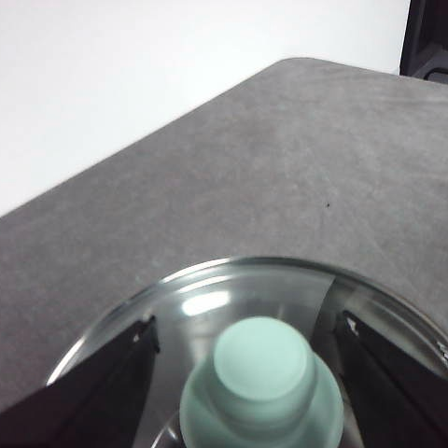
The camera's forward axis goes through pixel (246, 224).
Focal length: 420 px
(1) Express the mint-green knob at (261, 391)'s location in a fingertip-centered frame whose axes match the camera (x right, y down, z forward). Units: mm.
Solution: (3, 14, -11)
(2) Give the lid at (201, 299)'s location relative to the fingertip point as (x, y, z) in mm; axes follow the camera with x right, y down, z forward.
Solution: (-23, 6, 78)
